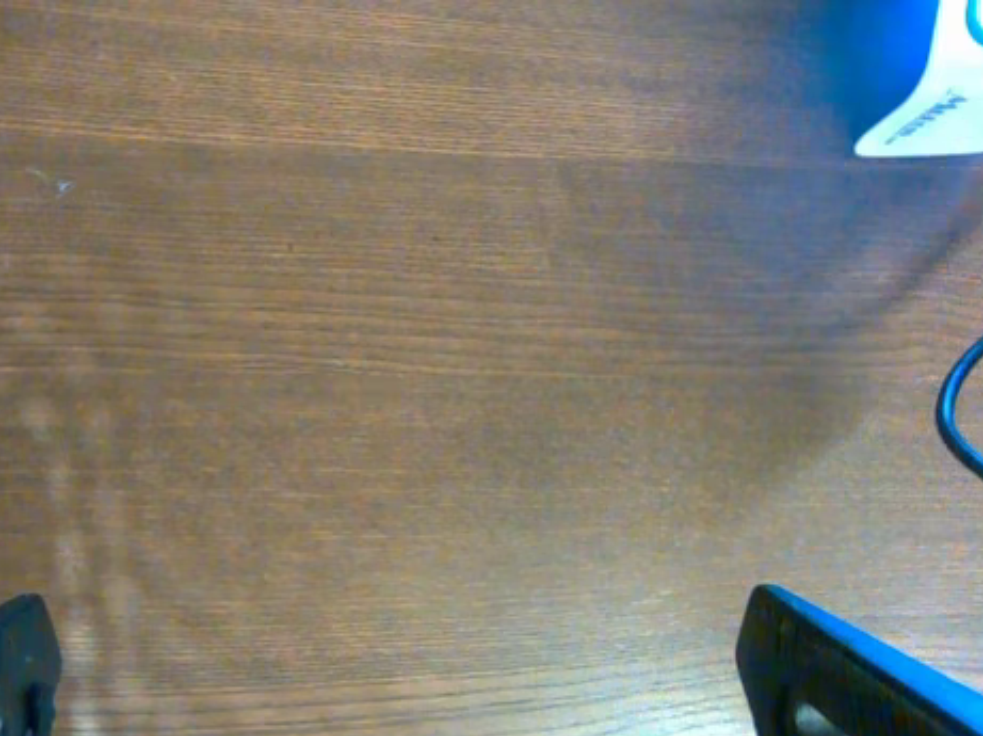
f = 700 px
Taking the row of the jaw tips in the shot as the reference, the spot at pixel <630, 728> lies below it.
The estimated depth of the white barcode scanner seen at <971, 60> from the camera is 285 millimetres.
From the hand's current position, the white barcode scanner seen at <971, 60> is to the right.
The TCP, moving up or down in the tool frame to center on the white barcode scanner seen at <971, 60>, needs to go 68 millimetres up.
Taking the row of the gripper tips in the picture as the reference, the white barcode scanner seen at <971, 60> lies above it.
